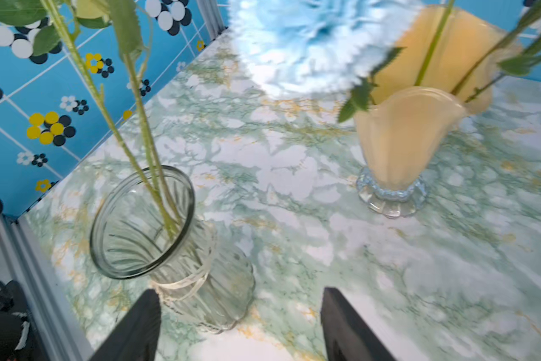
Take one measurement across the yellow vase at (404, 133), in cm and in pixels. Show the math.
Physical size ~ 24.6 cm
Edges: (363, 200), (478, 17)
Apparent size = sqrt((478 - 363)**2 + (200 - 17)**2) = 216 px
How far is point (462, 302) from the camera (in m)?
0.318
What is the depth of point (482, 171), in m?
0.399
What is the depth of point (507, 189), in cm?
37.7
